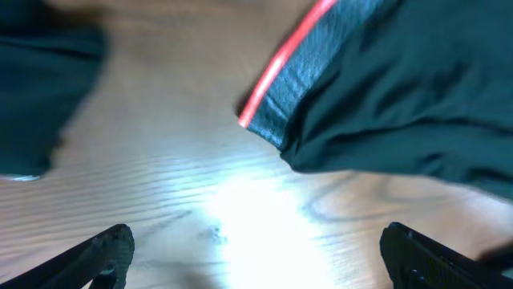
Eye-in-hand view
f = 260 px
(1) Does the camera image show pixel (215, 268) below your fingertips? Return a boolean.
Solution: true
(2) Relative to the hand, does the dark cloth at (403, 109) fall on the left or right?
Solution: right
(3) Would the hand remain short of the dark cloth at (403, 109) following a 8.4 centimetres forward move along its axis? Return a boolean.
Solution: true
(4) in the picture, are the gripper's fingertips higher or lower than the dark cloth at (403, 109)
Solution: lower
